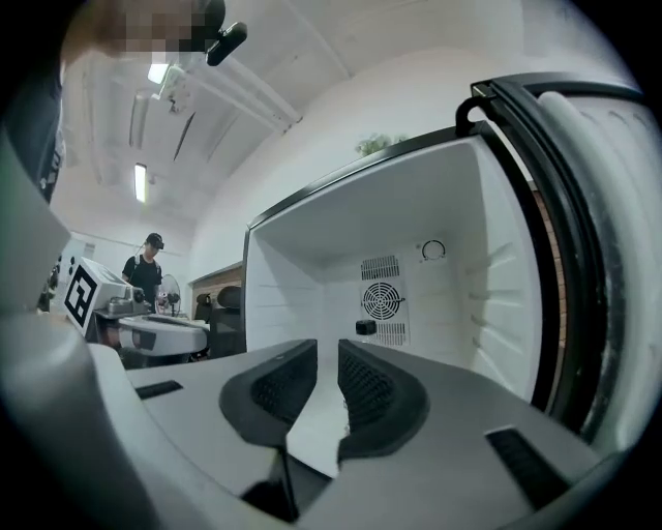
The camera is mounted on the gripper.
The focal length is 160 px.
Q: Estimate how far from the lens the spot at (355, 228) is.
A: 27.6cm
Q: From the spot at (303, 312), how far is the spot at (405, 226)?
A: 29.3cm
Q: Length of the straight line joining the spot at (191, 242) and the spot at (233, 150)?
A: 241.9cm
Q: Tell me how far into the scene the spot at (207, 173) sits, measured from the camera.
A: 202.1cm
